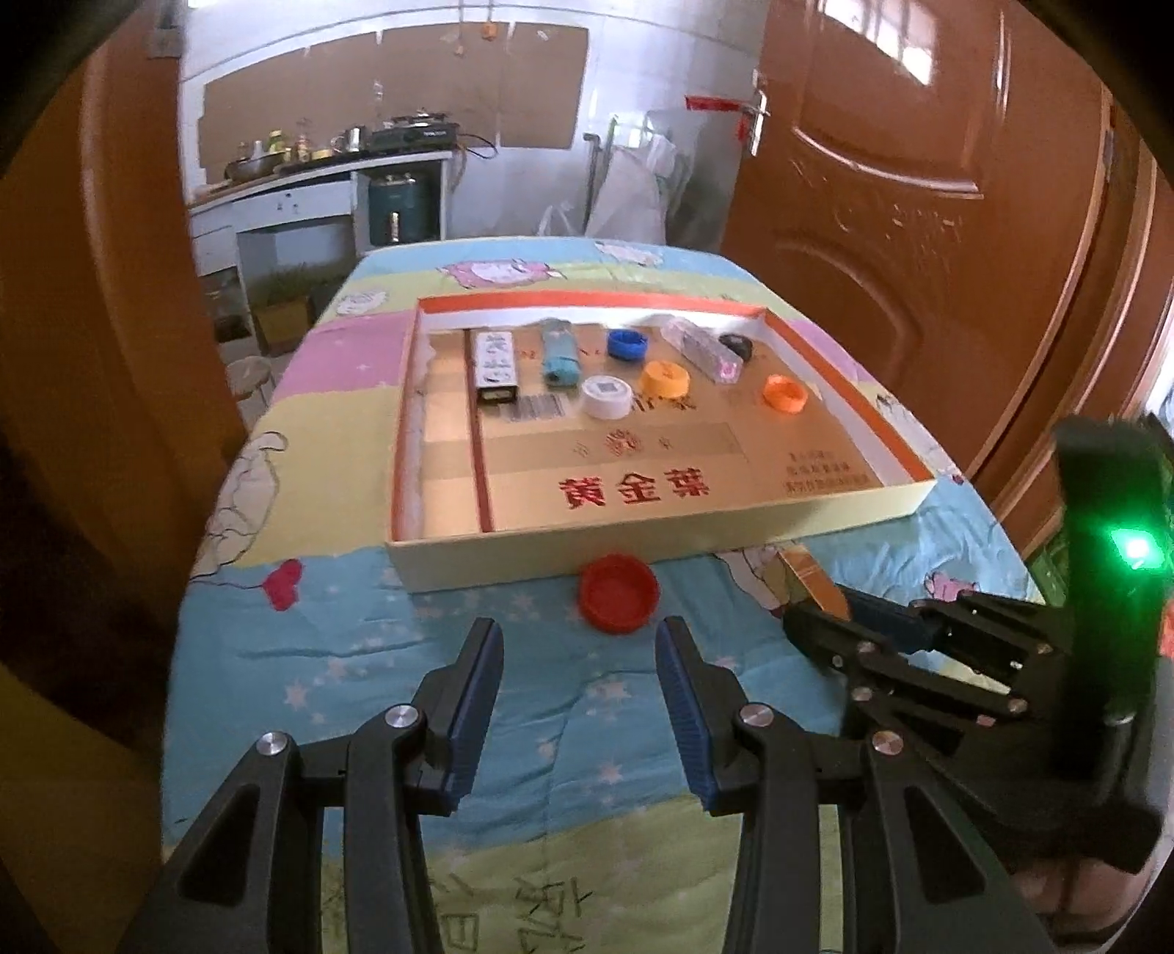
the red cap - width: 3.3 cm.
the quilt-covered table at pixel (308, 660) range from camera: 14.1 cm.
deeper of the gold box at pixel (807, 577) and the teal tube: The teal tube.
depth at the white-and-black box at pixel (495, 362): 26.3 cm.
